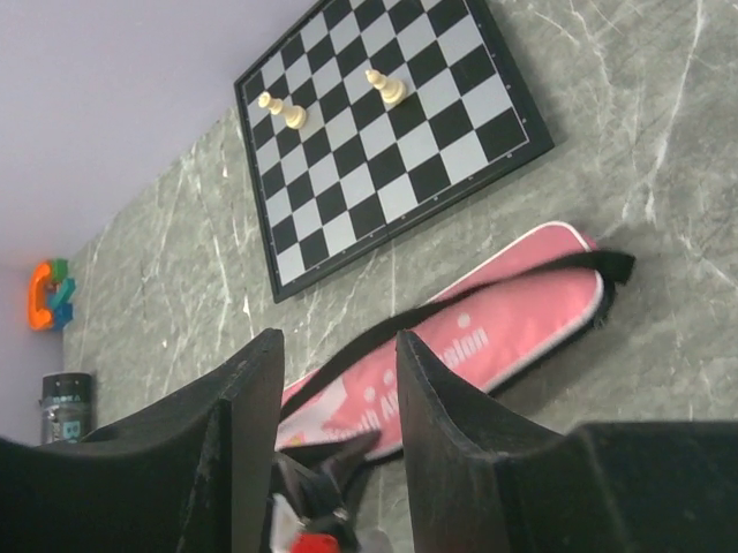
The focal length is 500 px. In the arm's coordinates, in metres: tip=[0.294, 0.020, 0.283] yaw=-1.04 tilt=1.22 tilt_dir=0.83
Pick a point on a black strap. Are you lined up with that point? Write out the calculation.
Black strap: pixel (607, 262)
Going straight down, the gripper lands at: (592, 371)
Gap right in the image ≈ 0.022 m
Gap up in the image ≈ 0.073 m
Image right, in the arm's axes = (cos(yaw), sin(yaw)) = (cos(-1.04), sin(-1.04)) = (0.506, -0.862)
Image up, in the arm's axes = (-sin(yaw), cos(yaw)) = (0.862, 0.506)
Move = gap right · image right + gap up · image up = 0.022 · (0.506, -0.862) + 0.073 · (0.862, 0.506) = (0.074, 0.018) m
New position = tip + move = (0.294, 0.020) + (0.074, 0.018) = (0.368, 0.038) m
Distance to move = √(0.074² + 0.018²) = 0.076 m
Lined up (within 0.02 m)? 0.076 ≥ 0.02, so no
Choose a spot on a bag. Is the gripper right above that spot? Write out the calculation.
Bag: pixel (552, 277)
Going straight down, the gripper lands at: (592, 371)
Gap right in the image ≈ -0.013 m
Gap up in the image ≈ 0.066 m
Image right, in the arm's axes = (cos(yaw), sin(yaw)) = (cos(-1.04), sin(-1.04)) = (0.506, -0.862)
Image up, in the arm's axes = (-sin(yaw), cos(yaw)) = (0.862, 0.506)
Move = gap right · image right + gap up · image up = -0.013 · (0.506, -0.862) + 0.066 · (0.862, 0.506) = (0.050, 0.045) m
New position = tip + move = (0.294, 0.020) + (0.050, 0.045) = (0.344, 0.065) m
Distance to move = √(0.050² + 0.045²) = 0.067 m
Lined up (within 0.02 m)? 0.067 ≥ 0.02, so no
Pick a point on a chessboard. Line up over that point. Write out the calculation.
Chessboard: pixel (359, 173)
Going straight down, the gripper lands at: (592, 371)
Gap right in the image ≈ -0.189 m
Gap up in the image ≈ 0.197 m
Image right, in the arm's axes = (cos(yaw), sin(yaw)) = (cos(-1.04), sin(-1.04)) = (0.506, -0.862)
Image up, in the arm's axes = (-sin(yaw), cos(yaw)) = (0.862, 0.506)
Move = gap right · image right + gap up · image up = -0.189 · (0.506, -0.862) + 0.197 · (0.862, 0.506) = (0.074, 0.263) m
New position = tip + move = (0.294, 0.020) + (0.074, 0.263) = (0.368, 0.283) m
Distance to move = √(0.074² + 0.263²) = 0.273 m
Lined up to begin with (within 0.02 m)? 0.273 ≥ 0.02, so no
